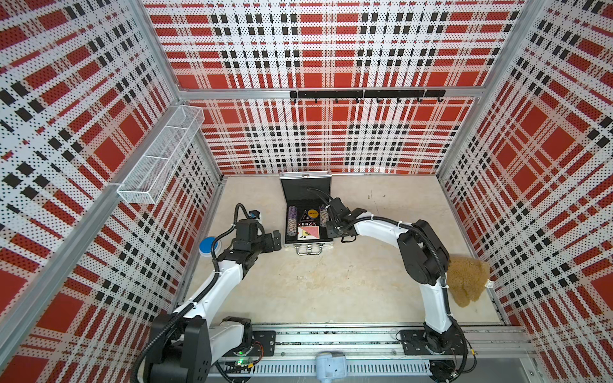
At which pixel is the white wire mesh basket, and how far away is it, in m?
(146, 183), 0.693 m
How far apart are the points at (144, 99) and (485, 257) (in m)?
1.379
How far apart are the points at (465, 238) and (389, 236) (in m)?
0.661
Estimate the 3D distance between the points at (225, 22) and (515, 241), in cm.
120.5
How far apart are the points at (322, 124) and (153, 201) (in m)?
0.711
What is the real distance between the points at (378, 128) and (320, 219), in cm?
49.4
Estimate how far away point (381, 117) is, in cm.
102.9
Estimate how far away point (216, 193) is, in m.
1.211
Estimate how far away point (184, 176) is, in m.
0.974
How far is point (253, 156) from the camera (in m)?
1.188
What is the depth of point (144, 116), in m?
0.757
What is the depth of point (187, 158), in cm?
100.4
